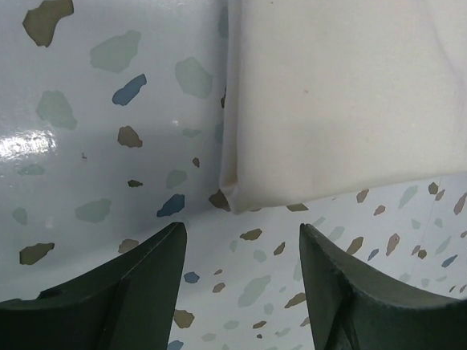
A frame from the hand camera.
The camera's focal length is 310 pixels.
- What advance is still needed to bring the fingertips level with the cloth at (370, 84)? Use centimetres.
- 4.6 cm
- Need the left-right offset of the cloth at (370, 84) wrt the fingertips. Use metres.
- right: 0.060 m
